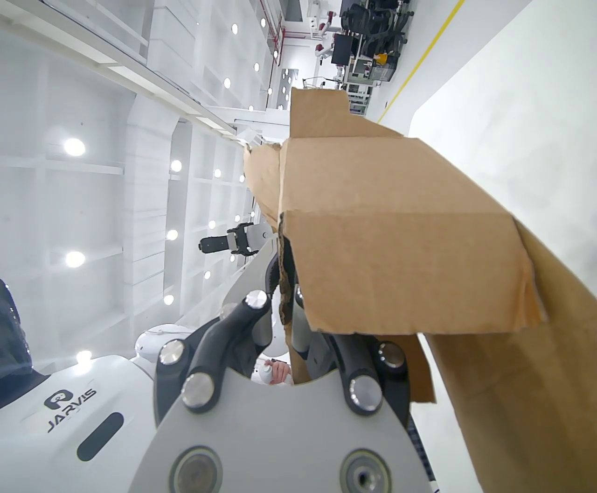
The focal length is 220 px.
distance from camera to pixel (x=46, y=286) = 3.1 m
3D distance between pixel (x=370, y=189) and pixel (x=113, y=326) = 5.3 m
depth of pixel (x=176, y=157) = 4.9 m
